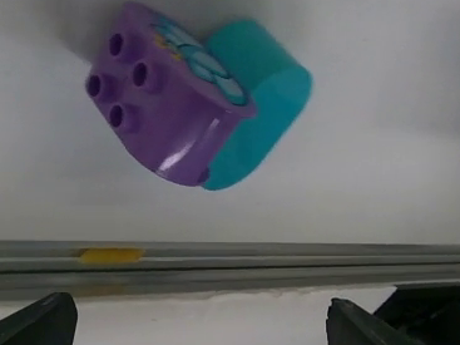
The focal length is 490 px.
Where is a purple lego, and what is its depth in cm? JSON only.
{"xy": [163, 94], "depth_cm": 15.2}
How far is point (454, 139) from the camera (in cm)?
30.8
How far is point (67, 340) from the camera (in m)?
0.14
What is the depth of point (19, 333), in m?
0.11
